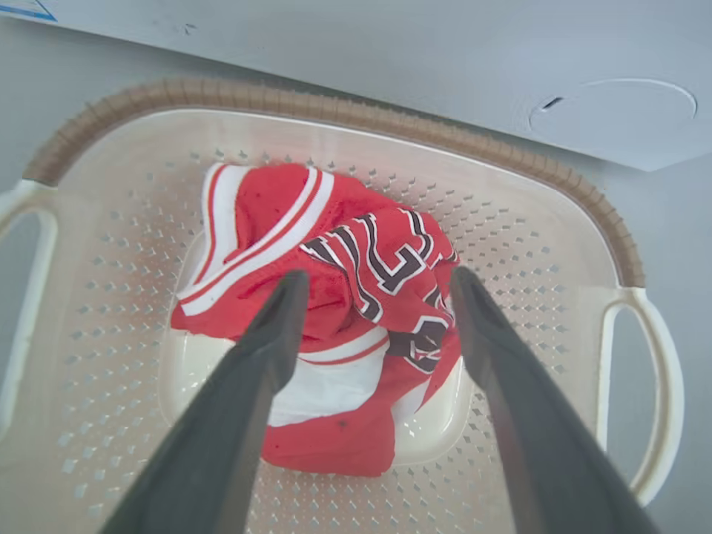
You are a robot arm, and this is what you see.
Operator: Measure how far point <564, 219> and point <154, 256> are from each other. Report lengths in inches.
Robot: 9.9 in
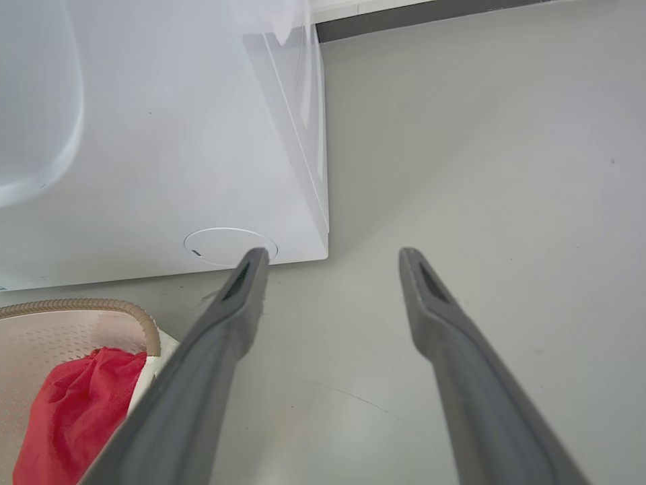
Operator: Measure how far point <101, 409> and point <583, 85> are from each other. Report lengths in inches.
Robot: 33.1 in
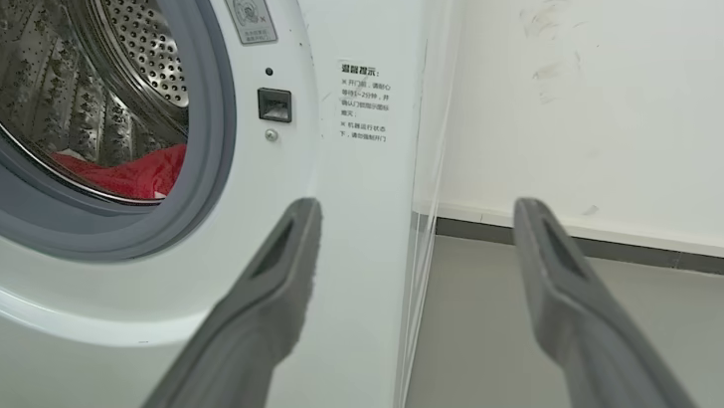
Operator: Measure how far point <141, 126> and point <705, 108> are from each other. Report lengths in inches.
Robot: 36.4 in
